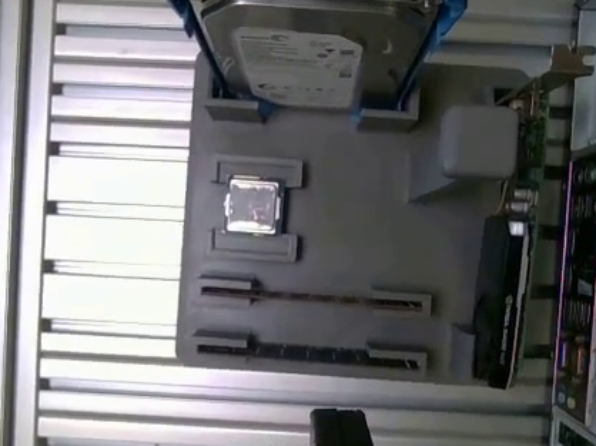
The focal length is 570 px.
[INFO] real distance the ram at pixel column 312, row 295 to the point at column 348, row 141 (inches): 4
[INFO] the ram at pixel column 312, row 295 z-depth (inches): 14
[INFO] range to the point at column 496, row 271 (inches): 12
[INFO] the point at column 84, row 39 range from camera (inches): 15
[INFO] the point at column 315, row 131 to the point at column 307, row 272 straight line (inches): 4
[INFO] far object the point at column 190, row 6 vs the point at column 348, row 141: point at column 348, row 141
